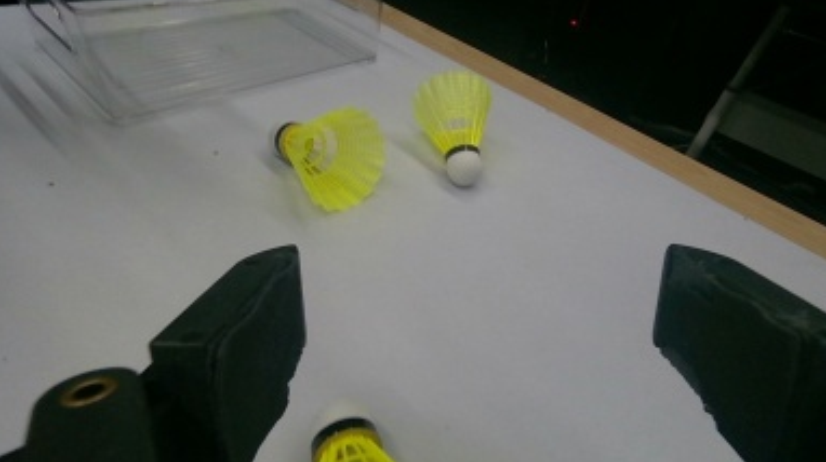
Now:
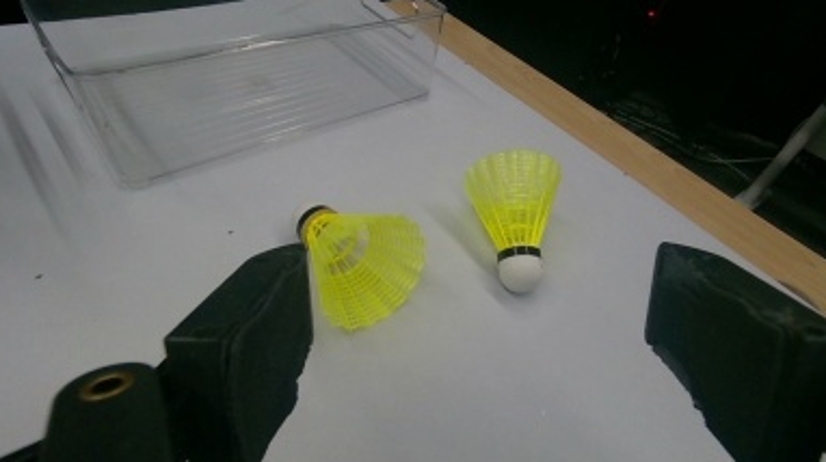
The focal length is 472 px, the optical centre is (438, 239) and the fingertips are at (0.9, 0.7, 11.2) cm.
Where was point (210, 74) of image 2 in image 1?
[181, 38]
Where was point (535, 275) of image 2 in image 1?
[476, 167]
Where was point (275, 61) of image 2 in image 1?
[238, 32]
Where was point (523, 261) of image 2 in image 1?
[465, 157]
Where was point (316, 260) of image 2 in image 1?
[295, 165]
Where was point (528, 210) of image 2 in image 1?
[466, 118]
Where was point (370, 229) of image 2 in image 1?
[338, 135]
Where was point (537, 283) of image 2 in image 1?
[479, 176]
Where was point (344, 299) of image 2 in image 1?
[322, 191]
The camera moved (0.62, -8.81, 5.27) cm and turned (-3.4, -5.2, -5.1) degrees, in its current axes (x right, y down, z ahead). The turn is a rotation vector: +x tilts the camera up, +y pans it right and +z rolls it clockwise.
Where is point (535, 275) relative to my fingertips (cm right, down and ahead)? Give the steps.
Match in image 1: (476, 167)
Lens distortion: small
Corrected for the turn = (476, 167) rotated by (3.4, 5.2, 5.1) degrees = (528, 143)
Shift in y = 143 - 275 = -132 px
Pixels from centre = 143 - 239 = -96 px
Depth = (focal length × move down - pixels from centre × move ahead) / shift = (472 × (-8.81) - (-96) × 5.27) / (-132) = (-4158.32 - (-505.92)) / (-132) = -3652.4 / (-132) = 27.7 cm
Right of the camera = (x - centre x) × depth / focal length = (535 - 438) × 27.7 / 472 = 5.7 cm
Down from the camera = (y - centre y) × depth / focal length = (275 - 239) × 27.7 / 472 = 2.1 cm
Offset = (right, down, depth) - fingertips = (5.7, 2.1, 27.7) - (0.9, 0.7, 11.2) = (4.8, 1.4, 16.5) cm
Would the fingertips close on that exact spot? no
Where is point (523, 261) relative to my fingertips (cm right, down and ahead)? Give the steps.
Match in image 1: (465, 157)
Lens distortion: small
Corrected for the turn = (465, 157) rotated by (3.4, 5.2, 5.1) degrees = (518, 132)
Shift in y = 132 - 261 = -129 px
Pixels from centre = 132 - 239 = -107 px
Depth = (focal length × move down - pixels from centre × move ahead) / shift = (472 × (-8.81) - (-107) × 5.27) / (-129) = (-4158.32 - (-563.89)) / (-129) = -3594.43 / (-129) = 27.9 cm
Right of the camera = (x - centre x) × depth / focal length = (523 - 438) × 27.9 / 472 = 5.0 cm
Down from the camera = (y - centre y) × depth / focal length = (261 - 239) × 27.9 / 472 = 1.3 cm
Offset = (right, down, depth) - fingertips = (5.0, 1.3, 27.9) - (0.9, 0.7, 11.2) = (4.1, 0.6, 16.7) cm
Would the fingertips close on that exact spot? no
